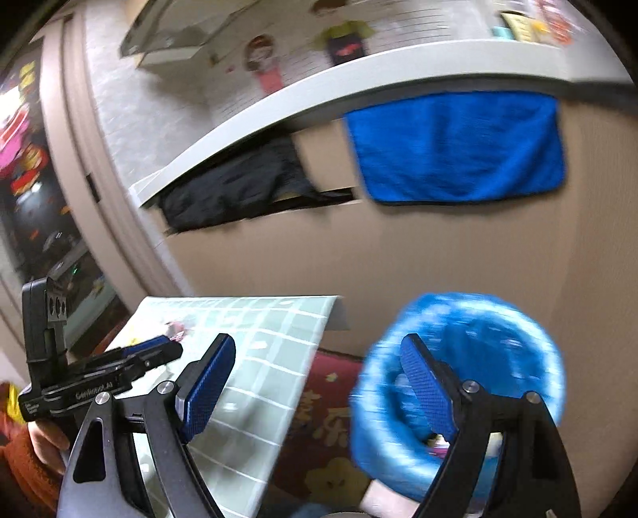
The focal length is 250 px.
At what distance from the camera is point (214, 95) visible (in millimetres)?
997

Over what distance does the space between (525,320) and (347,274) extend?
1.278ft

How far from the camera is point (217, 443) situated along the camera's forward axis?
0.21 metres

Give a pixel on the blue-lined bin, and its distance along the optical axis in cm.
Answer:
(499, 339), 23.9 cm

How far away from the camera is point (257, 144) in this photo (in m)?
0.45

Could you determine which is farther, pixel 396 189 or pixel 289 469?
pixel 289 469

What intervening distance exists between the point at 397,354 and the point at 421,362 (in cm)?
18.5

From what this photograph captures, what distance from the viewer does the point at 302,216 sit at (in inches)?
20.12

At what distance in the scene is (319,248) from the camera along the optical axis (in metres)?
0.54

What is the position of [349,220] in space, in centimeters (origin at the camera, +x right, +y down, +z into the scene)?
(6.1, -9.4, 46.4)

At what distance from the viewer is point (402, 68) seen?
23.4 cm

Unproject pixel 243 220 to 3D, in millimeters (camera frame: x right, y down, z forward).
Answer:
(-193, -129, 611)

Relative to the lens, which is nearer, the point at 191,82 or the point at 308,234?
the point at 308,234

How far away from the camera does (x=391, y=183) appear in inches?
14.38

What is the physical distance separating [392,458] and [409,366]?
136 mm

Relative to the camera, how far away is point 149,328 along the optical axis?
0.49 meters

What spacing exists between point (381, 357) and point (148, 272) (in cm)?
106.9

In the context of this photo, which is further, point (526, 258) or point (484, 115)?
point (526, 258)
